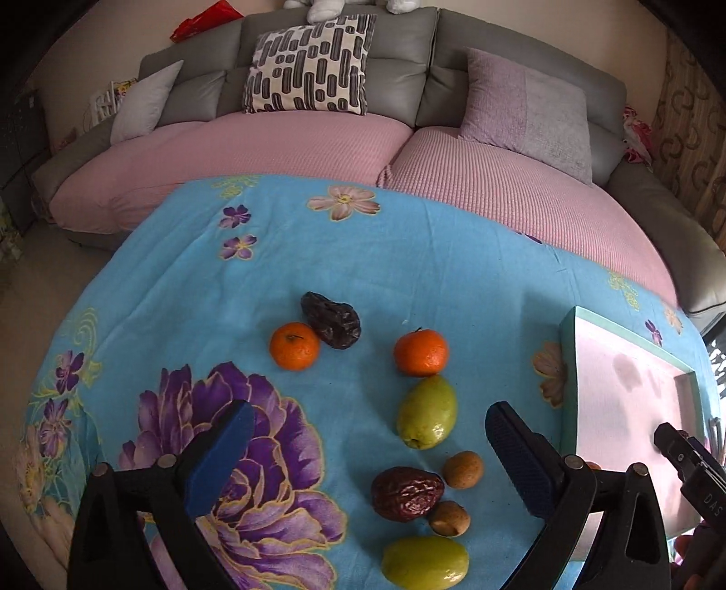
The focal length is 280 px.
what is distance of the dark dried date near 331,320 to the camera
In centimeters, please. 19.6 centimeters
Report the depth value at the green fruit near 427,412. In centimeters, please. 15.9 centimeters
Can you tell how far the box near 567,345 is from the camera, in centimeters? 21.4 centimeters
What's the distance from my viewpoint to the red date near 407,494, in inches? 5.3 inches
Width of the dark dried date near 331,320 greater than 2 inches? No
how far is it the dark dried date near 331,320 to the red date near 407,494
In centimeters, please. 12.5 centimeters
